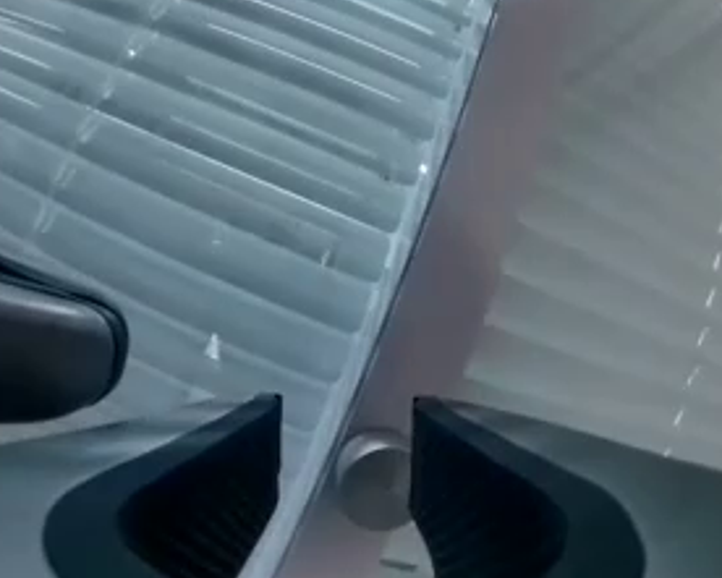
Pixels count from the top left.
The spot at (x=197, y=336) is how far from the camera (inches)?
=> 6.2 in
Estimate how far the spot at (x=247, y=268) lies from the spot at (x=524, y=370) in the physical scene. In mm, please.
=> 124 mm
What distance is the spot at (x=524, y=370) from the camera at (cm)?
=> 16.6 cm
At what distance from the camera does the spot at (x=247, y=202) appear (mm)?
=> 158 mm
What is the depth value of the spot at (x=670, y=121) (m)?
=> 0.175 m
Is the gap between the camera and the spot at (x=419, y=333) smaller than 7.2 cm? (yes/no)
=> No
